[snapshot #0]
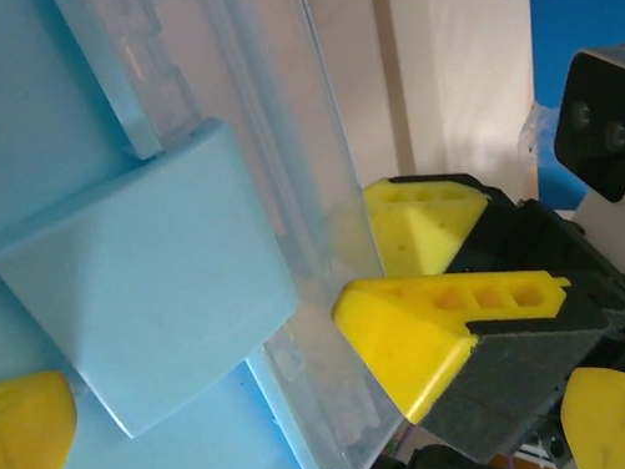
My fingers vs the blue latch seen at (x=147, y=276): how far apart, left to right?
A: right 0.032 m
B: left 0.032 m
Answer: B
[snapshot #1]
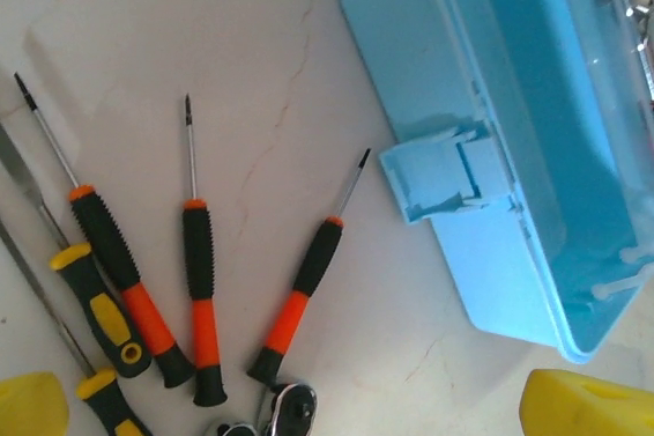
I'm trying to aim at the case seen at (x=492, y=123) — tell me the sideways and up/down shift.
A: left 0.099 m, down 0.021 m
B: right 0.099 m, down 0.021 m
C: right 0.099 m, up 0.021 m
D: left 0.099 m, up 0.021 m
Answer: C
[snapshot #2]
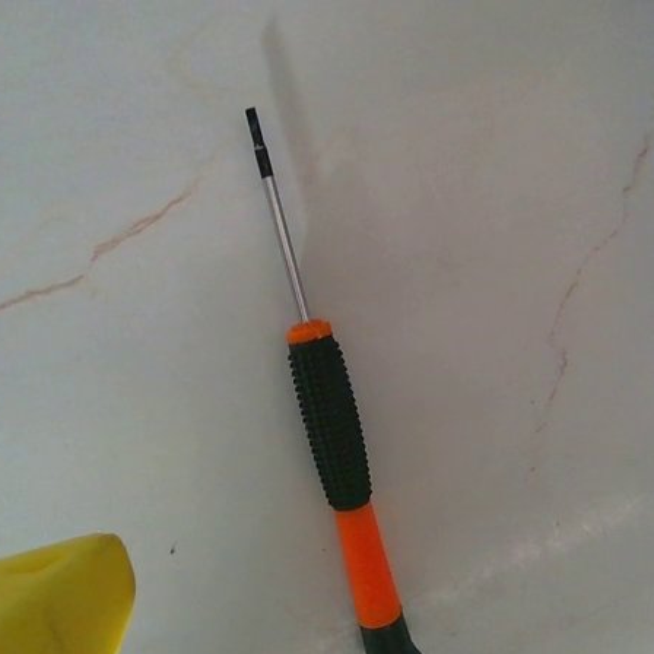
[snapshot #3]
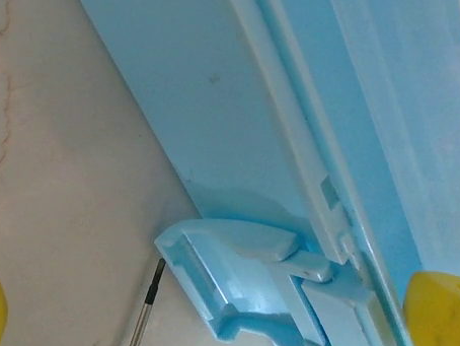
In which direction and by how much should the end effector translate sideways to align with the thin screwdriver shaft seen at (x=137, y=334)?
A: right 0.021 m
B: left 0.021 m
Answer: B
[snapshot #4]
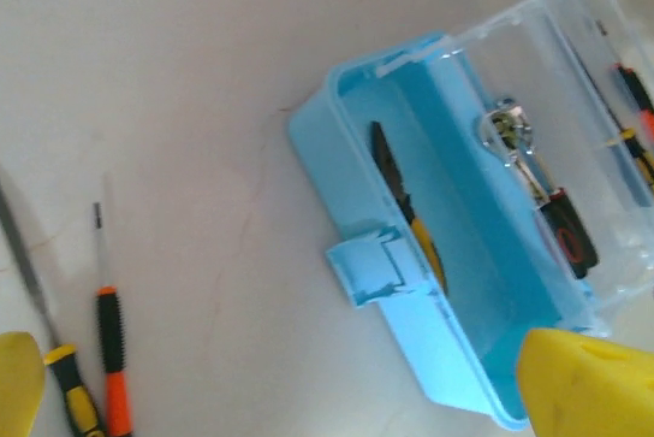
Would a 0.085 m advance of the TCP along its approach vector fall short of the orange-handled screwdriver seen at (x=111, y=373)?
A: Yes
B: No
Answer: A
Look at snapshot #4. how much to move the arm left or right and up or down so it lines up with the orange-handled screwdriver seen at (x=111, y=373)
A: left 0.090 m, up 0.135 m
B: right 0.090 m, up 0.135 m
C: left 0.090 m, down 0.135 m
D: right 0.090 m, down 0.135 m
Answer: C
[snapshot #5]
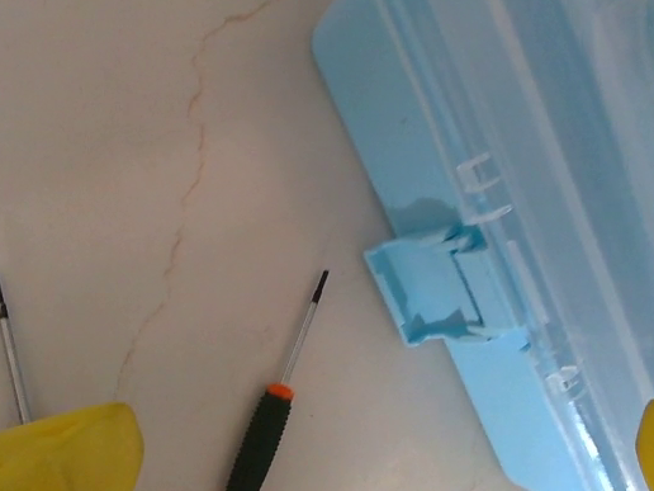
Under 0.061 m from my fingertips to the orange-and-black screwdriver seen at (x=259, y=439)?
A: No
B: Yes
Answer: A
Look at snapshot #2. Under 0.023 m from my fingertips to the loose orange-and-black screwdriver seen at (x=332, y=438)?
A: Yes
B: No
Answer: B
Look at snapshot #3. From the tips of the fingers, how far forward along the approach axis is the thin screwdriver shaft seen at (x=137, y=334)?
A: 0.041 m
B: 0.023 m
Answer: B
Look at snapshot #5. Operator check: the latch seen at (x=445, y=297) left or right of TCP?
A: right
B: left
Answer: A
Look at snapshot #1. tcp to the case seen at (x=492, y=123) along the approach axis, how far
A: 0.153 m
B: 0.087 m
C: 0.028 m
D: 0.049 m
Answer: A
